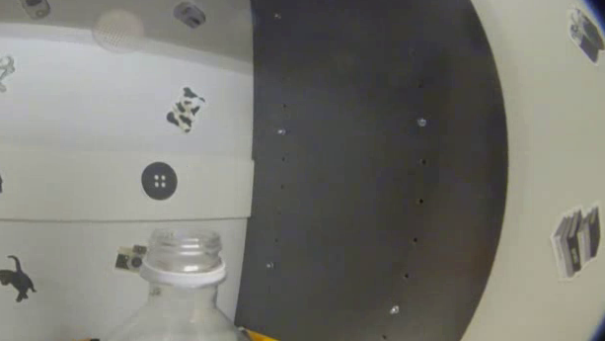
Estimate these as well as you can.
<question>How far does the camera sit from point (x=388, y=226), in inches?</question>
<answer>10.0</answer>
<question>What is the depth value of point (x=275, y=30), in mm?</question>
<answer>358</answer>
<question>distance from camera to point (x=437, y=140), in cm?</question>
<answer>22.7</answer>
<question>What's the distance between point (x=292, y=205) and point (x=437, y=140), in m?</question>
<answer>0.173</answer>
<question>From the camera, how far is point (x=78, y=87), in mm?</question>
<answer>232</answer>
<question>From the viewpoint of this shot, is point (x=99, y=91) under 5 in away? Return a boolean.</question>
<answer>False</answer>
